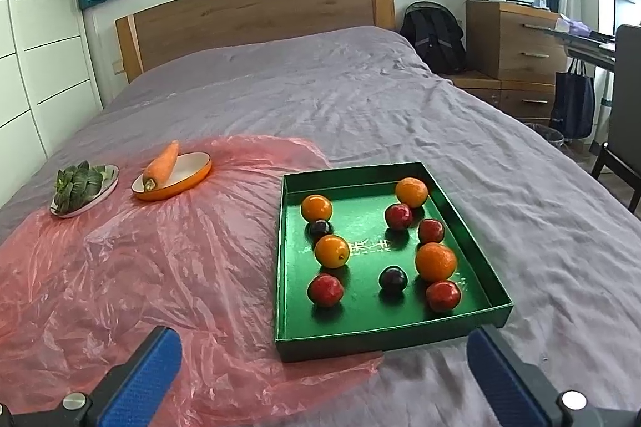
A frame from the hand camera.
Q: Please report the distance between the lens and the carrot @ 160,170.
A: Approximately 59.1 cm
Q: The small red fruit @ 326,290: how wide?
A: Approximately 3.3 cm
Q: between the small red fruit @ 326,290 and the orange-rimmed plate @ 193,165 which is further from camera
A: The orange-rimmed plate
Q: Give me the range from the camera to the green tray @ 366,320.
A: Approximately 32.0 cm
